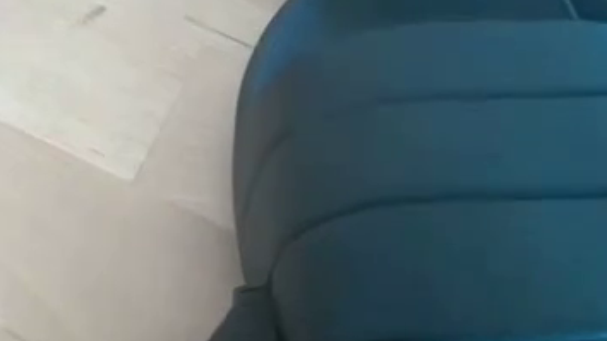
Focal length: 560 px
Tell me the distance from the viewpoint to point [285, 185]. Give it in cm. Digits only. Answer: 10.3
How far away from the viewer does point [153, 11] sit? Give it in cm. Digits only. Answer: 17.0
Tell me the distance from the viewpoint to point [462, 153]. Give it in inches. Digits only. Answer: 3.9
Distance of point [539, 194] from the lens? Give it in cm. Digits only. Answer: 9.4
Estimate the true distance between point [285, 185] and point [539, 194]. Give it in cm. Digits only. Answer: 4.2
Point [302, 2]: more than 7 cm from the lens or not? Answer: Yep
